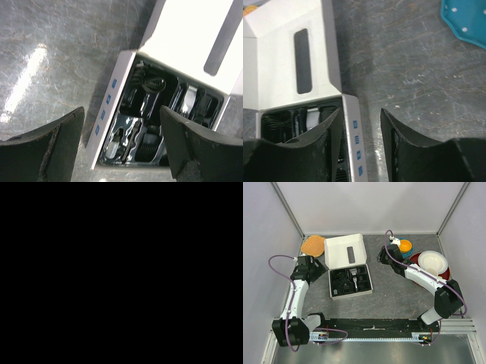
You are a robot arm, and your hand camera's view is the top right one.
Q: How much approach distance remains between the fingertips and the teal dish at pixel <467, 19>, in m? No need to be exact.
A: 0.18
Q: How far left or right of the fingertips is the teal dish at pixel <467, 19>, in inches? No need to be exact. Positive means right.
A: 7
